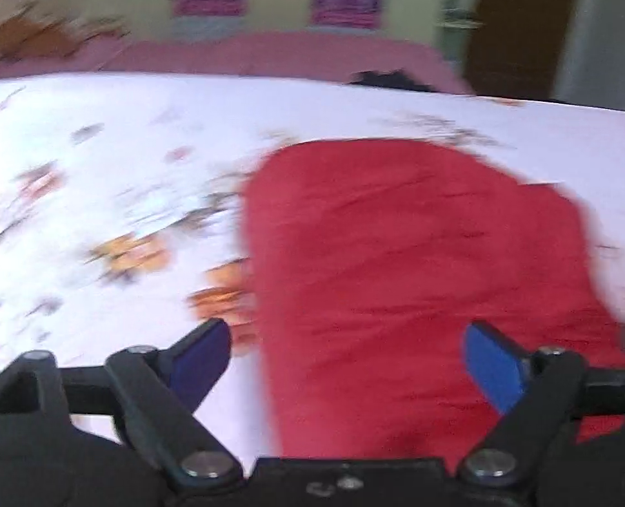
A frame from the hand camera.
Camera-to-pixel [533, 60] range?
1. 116.1 inches
2. 197.2 inches
3. 40.3 inches
4. 68.4 inches

1

Camera-to-pixel [135, 34] range?
1. 91.4 inches
2. 55.3 inches
3. 33.4 inches
4. 151.2 inches

1

Camera-to-pixel [186, 321] range?
1. 12.5 inches
2. 26.8 inches

1

